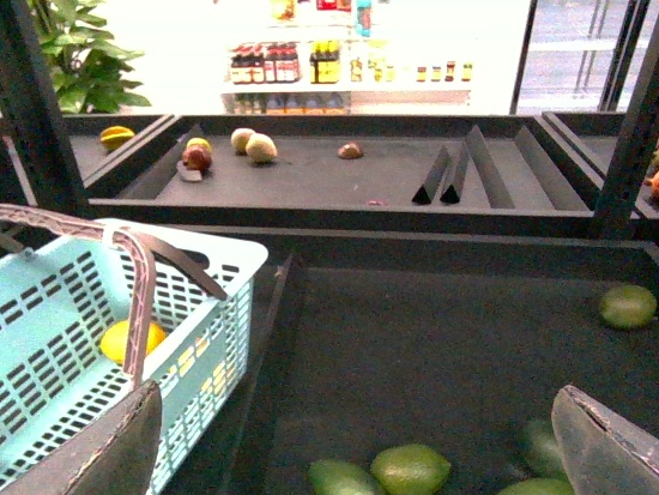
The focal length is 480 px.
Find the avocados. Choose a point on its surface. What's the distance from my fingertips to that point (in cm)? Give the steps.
Where the fingertips would meet: pixel (355, 400), depth ≈ 10.0 cm
Avocados: pixel (410, 471), depth ≈ 50.6 cm
Forward = object depth - fingertip depth = 50.6 - 10.0 = 40.6 cm
Right of the fingertips ≈ 9.1 cm
Down from the fingertips ≈ 16.7 cm
Distance = √(forward² + right² + down²) = √(40.6² + 9.1² + 16.7²) = 44.8 cm
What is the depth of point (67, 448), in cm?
7.6
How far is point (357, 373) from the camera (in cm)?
69.1
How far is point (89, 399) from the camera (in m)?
0.627
